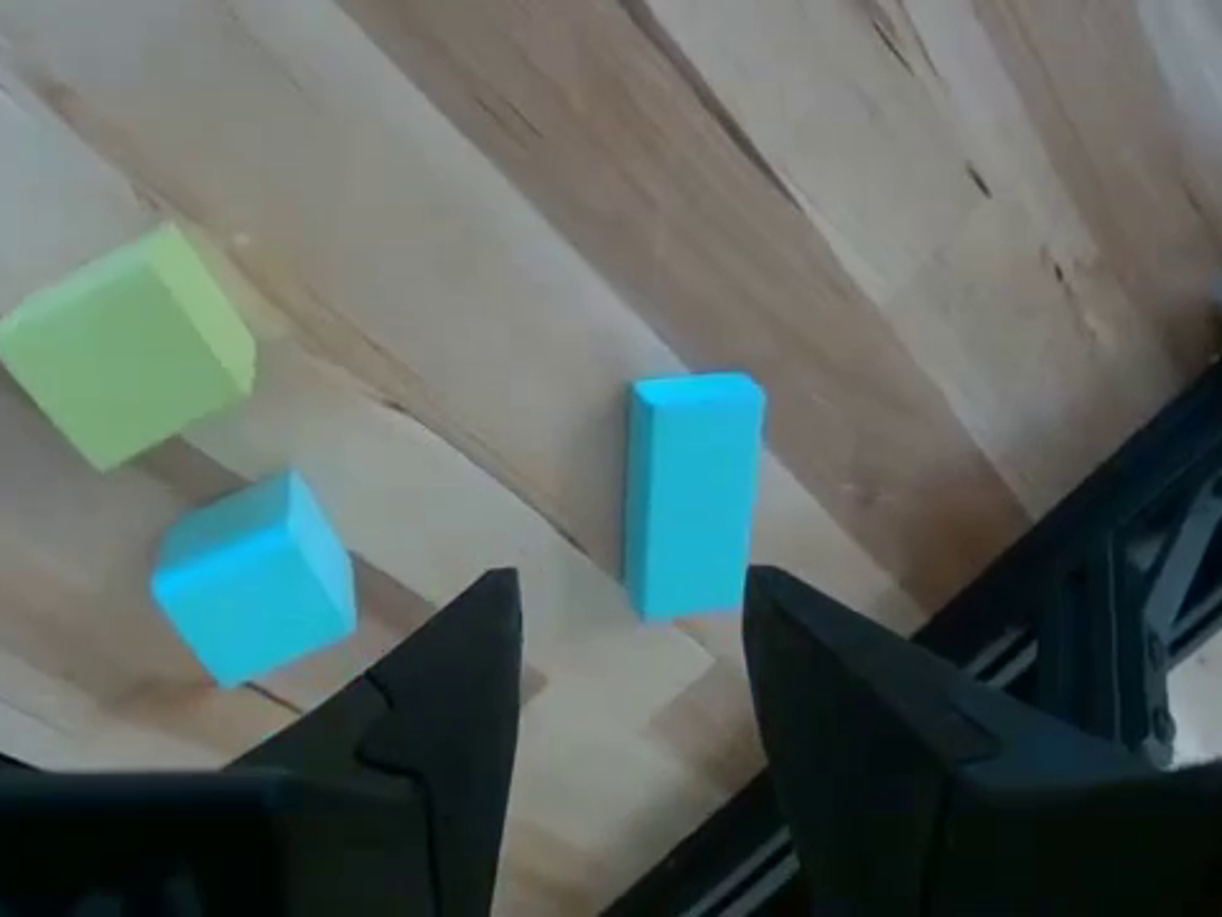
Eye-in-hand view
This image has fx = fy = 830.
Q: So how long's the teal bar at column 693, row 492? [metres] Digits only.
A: 0.063
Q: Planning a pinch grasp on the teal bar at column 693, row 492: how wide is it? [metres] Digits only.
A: 0.032
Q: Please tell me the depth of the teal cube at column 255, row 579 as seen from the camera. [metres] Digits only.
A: 0.164
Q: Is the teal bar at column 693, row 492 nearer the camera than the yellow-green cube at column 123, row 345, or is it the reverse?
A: yellow-green cube
